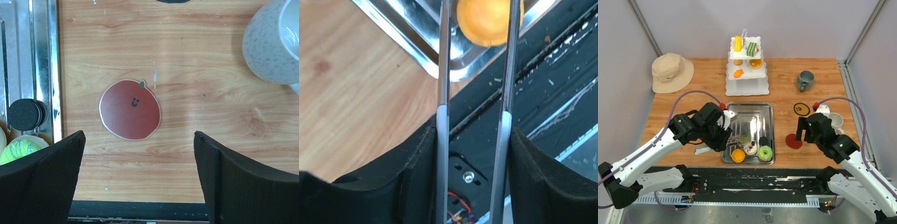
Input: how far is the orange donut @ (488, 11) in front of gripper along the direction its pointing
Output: 138 mm
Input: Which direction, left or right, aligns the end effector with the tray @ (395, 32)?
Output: Left
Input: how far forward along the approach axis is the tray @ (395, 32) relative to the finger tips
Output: 133 mm
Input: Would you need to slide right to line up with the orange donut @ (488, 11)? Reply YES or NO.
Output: YES
